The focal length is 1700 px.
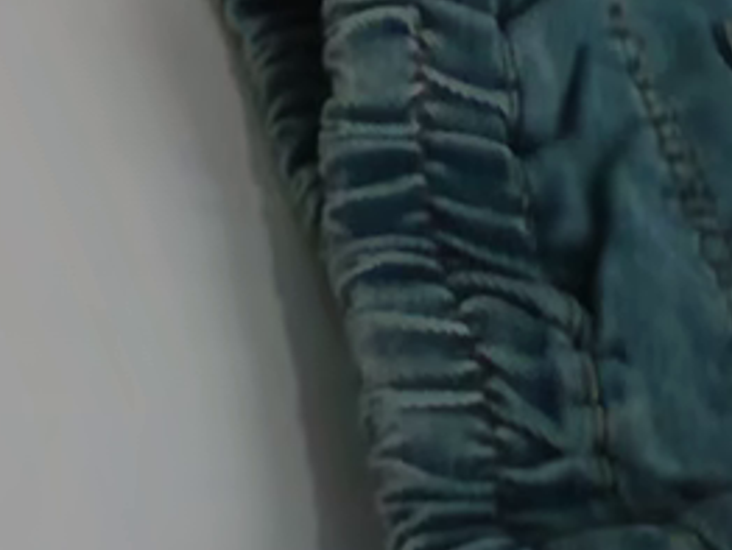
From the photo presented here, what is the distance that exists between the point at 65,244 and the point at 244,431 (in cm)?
3.6

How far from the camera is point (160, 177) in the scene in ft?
0.855

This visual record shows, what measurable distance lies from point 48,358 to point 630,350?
103 millimetres

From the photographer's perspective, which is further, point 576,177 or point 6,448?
point 576,177

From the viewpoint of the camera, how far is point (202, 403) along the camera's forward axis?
24.6cm

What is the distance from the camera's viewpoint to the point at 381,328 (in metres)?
0.259

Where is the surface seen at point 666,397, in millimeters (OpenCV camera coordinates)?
(51, 21, 289)

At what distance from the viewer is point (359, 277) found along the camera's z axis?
26.1cm

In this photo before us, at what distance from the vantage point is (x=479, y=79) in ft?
0.968

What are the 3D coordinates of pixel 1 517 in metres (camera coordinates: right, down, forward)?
(-0.045, 0.030, 0.217)

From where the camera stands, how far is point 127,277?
0.814ft

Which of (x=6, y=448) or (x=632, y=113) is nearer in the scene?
(x=6, y=448)

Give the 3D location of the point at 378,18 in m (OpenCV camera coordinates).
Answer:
(0.002, -0.042, 0.285)

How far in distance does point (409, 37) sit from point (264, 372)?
2.64 inches

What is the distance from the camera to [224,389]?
0.249m

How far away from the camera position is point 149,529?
23.0 cm

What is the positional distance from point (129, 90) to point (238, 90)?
2.1cm

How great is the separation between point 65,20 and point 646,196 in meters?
0.111

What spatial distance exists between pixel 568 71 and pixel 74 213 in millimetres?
111

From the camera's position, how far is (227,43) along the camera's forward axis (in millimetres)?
283
